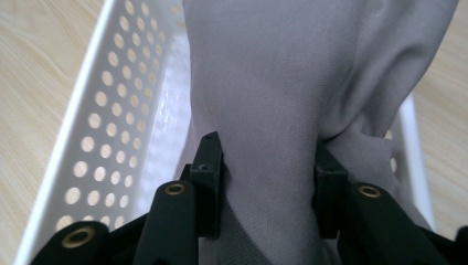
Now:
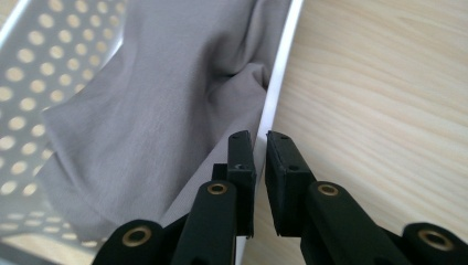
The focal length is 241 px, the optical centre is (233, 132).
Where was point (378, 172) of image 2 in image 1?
hidden
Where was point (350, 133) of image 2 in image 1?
hidden
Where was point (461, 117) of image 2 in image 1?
[430, 161]
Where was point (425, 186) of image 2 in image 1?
hidden
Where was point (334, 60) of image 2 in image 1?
hidden
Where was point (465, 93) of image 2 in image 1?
[437, 136]
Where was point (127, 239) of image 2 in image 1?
on the gripper
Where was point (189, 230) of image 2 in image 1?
on the gripper
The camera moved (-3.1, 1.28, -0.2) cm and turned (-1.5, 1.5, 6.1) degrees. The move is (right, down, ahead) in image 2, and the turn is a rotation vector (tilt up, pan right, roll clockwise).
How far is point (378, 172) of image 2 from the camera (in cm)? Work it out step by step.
Match in image 1: hidden, so can't triangulate
Depth ≈ 17.3 cm
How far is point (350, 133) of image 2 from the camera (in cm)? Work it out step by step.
Match in image 1: hidden, so can't triangulate
Depth ≈ 18.3 cm
